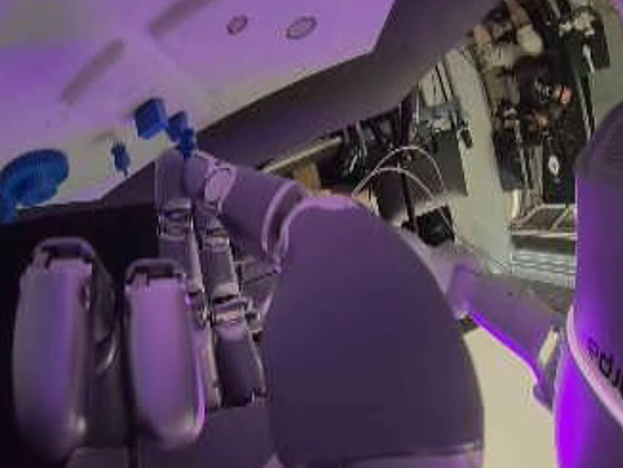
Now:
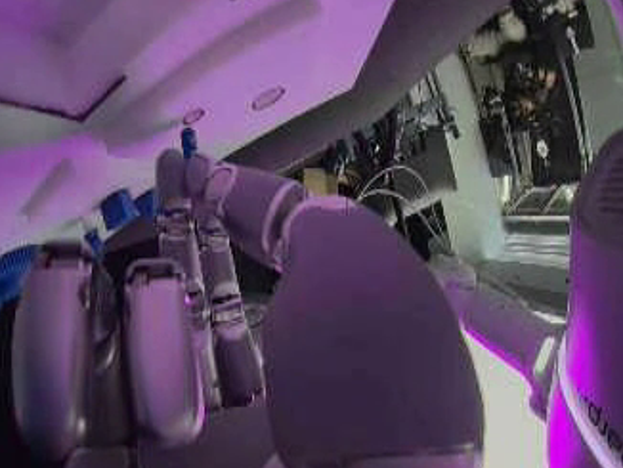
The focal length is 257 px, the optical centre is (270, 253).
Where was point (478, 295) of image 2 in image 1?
[486, 281]
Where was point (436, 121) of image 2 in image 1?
[450, 126]
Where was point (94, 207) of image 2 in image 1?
[129, 114]
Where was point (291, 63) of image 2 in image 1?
out of view
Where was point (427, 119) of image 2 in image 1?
[440, 123]
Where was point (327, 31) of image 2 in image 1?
out of view
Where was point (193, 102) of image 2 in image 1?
[239, 8]
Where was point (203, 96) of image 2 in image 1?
[248, 4]
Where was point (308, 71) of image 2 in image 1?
[337, 13]
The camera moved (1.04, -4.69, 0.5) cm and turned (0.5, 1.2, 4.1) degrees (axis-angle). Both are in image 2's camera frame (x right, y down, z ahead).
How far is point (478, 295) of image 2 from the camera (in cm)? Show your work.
In image 1: (486, 281)
Lens distortion: too large to triangulate
Estimated depth ≈ 40.6 cm
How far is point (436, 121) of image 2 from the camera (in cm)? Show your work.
In image 1: (450, 126)
Lens distortion: too large to triangulate
Estimated depth ≈ 133.8 cm
